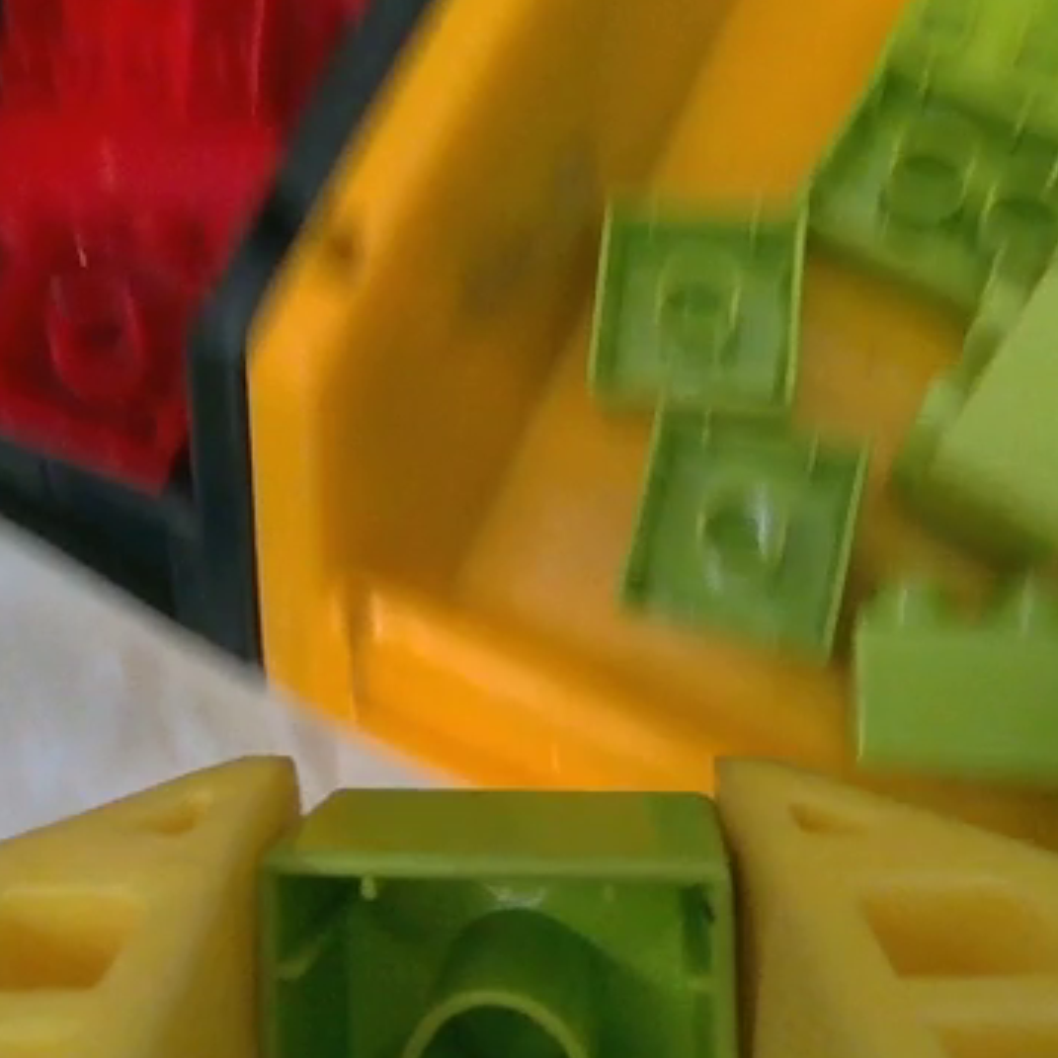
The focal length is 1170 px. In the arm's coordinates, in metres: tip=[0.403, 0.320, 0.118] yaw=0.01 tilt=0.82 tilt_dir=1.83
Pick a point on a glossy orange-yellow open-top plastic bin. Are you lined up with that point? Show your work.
Glossy orange-yellow open-top plastic bin: at (431, 395)
Going straight down, the gripper lands at: (497, 817)
Offset right in the image ≈ -0.021 m
Offset up in the image ≈ 0.053 m
Image right, in the arm's axes = (cos(yaw), sin(yaw)) = (cos(0.01), sin(0.01)) = (1.000, 0.010)
Image up, in the arm's axes = (-sin(yaw), cos(yaw)) = (-0.010, 1.000)
Move = offset right × image right + offset up × image up = -0.021 × (1.000, 0.010) + 0.053 × (-0.010, 1.000) = (-0.022, 0.053) m
Goal = tip + move = (0.403, 0.320) + (-0.022, 0.053) = (0.381, 0.373) m
Distance to move = √((-0.022)² + 0.053²) = 0.057 m
Lined up (within 0.02 m)? 0.057 ≥ 0.02, so no
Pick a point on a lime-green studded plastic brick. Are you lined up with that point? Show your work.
Lime-green studded plastic brick: at (496, 973)
Going straight down, the gripper lands at: (497, 817)
Offset right in the image ≈ 0.005 m
Offset up in the image ≈ -0.009 m
Image right, in the arm's axes = (cos(yaw), sin(yaw)) = (cos(0.01), sin(0.01)) = (1.000, 0.010)
Image up, in the arm's axes = (-sin(yaw), cos(yaw)) = (-0.010, 1.000)
Move = offset right × image right + offset up × image up = 0.005 × (1.000, 0.010) + (-0.009) × (-0.010, 1.000) = (0.005, -0.009) m
Goal = tip + move = (0.403, 0.320) + (0.005, -0.009) = (0.408, 0.311) m
Distance to move = √(0.005² + (-0.009)²) = 0.010 m
Lined up (within 0.02 m)? 0.010 < 0.02, so yes
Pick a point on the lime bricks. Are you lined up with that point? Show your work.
Lime bricks: at (742, 514)
Going straight down, the gripper lands at: (497, 817)
Offset right in the image ≈ 0.017 m
Offset up in the image ≈ 0.040 m
Image right, in the arm's axes = (cos(yaw), sin(yaw)) = (cos(0.01), sin(0.01)) = (1.000, 0.010)
Image up, in the arm's axes = (-sin(yaw), cos(yaw)) = (-0.010, 1.000)
Move = offset right × image right + offset up × image up = 0.017 × (1.000, 0.010) + 0.040 × (-0.010, 1.000) = (0.017, 0.040) m
Goal = tip + move = (0.403, 0.320) + (0.017, 0.040) = (0.420, 0.360) m
Distance to move = √(0.017² + 0.040²) = 0.043 m
Lined up (within 0.02 m)? 0.043 ≥ 0.02, so no
